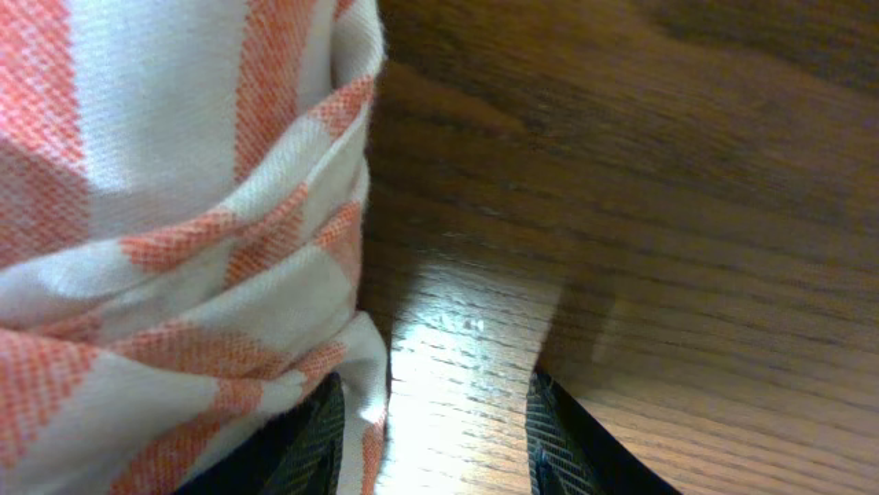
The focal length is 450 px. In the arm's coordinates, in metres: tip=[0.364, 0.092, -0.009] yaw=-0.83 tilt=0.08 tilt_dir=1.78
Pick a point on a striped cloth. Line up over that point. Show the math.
Striped cloth: at (184, 105)
Spot straight below the gripper: (436, 392)
Error right in the image ~ -0.033 m
Error up in the image ~ 0.062 m
Image right, in the arm's axes = (cos(yaw), sin(yaw)) = (cos(-0.83), sin(-0.83)) = (0.675, -0.738)
Image up, in the arm's axes = (-sin(yaw), cos(yaw)) = (0.738, 0.675)
Move = error right * image right + error up * image up = -0.033 * (0.675, -0.738) + 0.062 * (0.738, 0.675) = (0.023, 0.066) m
Goal = tip + move = (0.364, 0.092) + (0.023, 0.066) = (0.387, 0.158) m
Length of the move = sqrt(0.023**2 + 0.066**2) = 0.070 m
Lined up before the move (within 0.02 m)? 0.070 >= 0.02, so no
